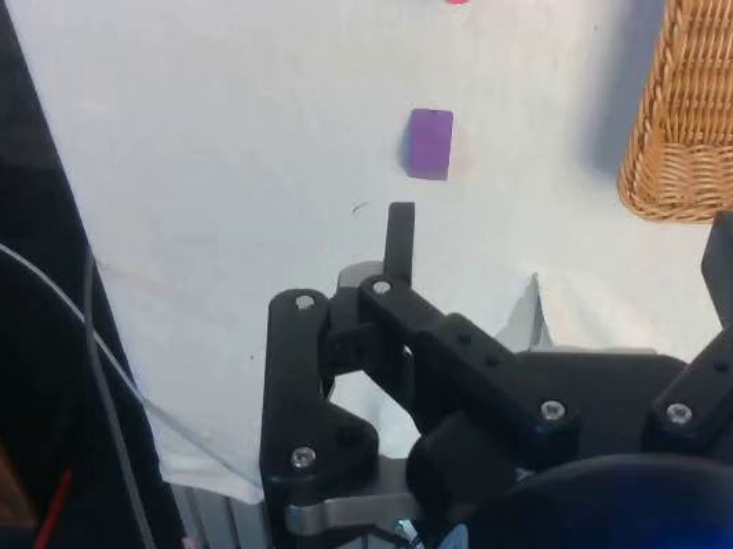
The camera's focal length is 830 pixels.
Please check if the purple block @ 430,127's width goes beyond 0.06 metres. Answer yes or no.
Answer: No.
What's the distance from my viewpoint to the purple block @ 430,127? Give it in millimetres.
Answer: Somewhere near 586 millimetres.
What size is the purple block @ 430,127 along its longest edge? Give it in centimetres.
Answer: Around 4.6 centimetres long.
